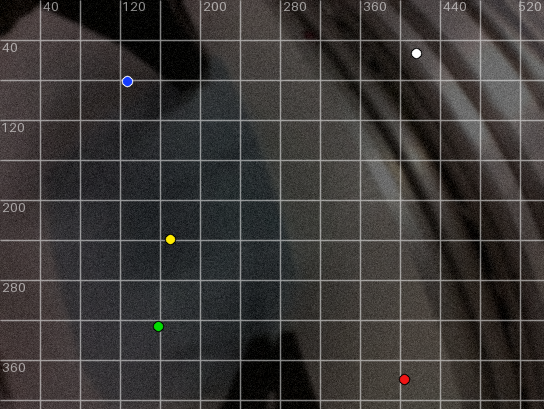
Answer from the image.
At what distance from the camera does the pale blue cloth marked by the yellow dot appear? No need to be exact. around 5 inches
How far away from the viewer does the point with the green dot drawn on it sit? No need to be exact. around 4 inches
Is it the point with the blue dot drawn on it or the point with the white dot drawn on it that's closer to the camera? the point with the white dot drawn on it
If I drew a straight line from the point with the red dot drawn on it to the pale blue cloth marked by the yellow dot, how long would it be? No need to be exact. around 4 inches
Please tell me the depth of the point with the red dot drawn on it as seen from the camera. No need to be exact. around 3 inches
